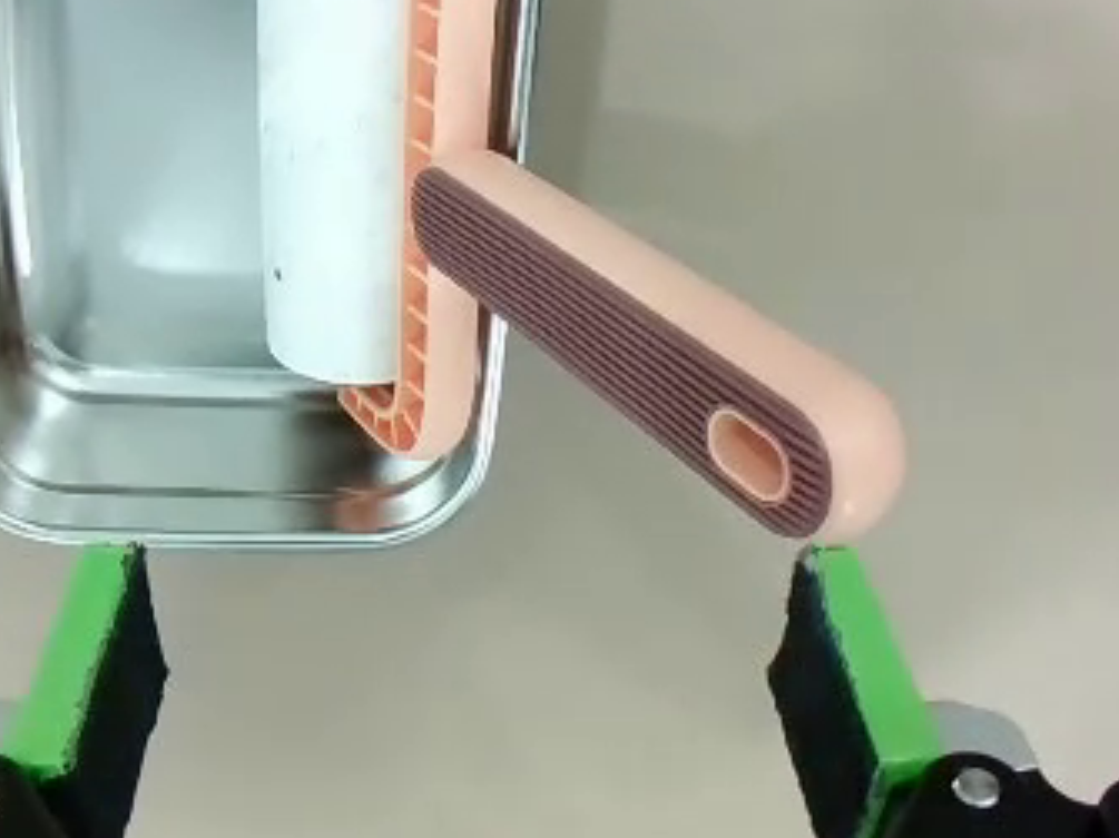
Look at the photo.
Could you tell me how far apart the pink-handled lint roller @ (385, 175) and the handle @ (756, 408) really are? roughly 10.6 cm
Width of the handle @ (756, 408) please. Approximately 2.4 cm.
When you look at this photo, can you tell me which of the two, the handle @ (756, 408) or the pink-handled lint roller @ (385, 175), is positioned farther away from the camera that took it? I'd go with the pink-handled lint roller.
